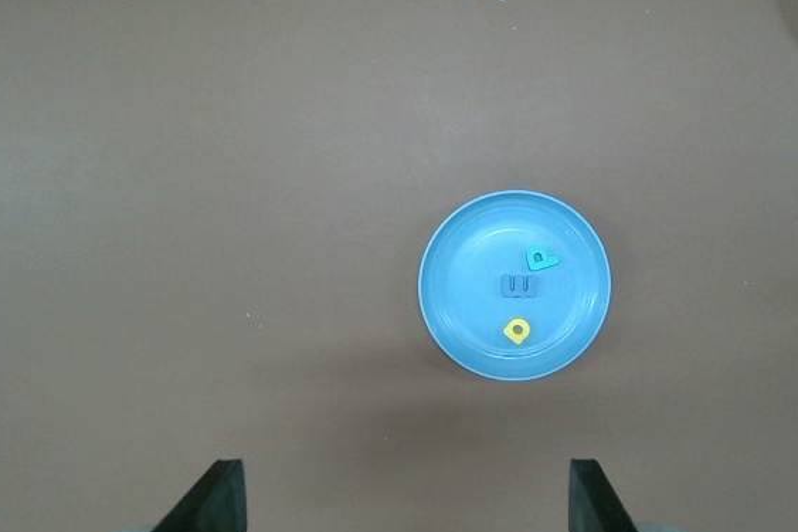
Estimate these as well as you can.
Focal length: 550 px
How far sideways must you move the gripper to be aligned with the blue plate @ (513, 287)? A rough figure will do.
Answer: 8 centimetres to the right, roughly.
Compute the depth of the blue plate @ (513, 287) in camera coordinates. A rough figure will do.
Answer: The blue plate @ (513, 287) sits about 58 centimetres away.
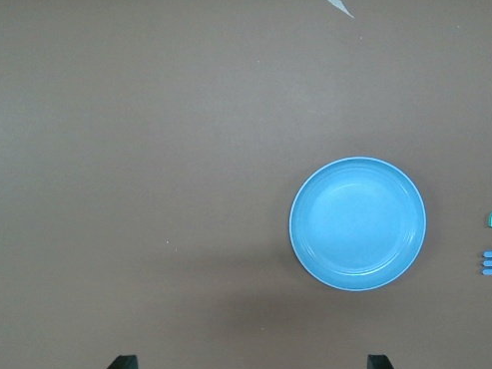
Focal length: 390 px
How far sideways must you move the gripper to be aligned with the blue plate @ (358, 213)? A rough figure will do.
Answer: 13 centimetres to the right, roughly.
Compute the depth of the blue plate @ (358, 213) in camera coordinates. A rough figure will do.
Answer: The blue plate @ (358, 213) sits about 57 centimetres away.
